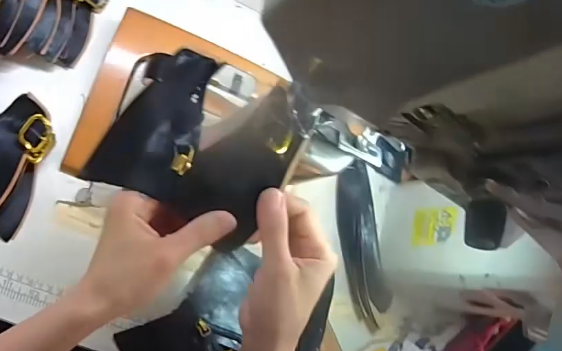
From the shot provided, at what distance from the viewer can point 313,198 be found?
20.06 inches

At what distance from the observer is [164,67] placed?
29.6 cm

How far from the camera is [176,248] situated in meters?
0.259

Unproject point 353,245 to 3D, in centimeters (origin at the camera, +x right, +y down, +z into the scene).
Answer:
(9.2, 8.2, 51.3)

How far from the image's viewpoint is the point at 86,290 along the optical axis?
0.825ft

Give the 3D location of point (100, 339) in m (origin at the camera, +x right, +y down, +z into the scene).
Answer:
(-0.159, 0.153, 0.342)

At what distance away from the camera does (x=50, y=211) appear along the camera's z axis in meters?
0.346

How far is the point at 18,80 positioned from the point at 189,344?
321 millimetres

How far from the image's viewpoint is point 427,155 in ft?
0.694

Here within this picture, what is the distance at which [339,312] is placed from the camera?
0.501 meters

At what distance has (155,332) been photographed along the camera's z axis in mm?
367

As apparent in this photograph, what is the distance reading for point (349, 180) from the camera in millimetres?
522

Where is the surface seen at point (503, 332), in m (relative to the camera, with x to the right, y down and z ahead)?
(0.391, 0.233, 0.597)

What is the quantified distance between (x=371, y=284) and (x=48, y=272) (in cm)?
37.8
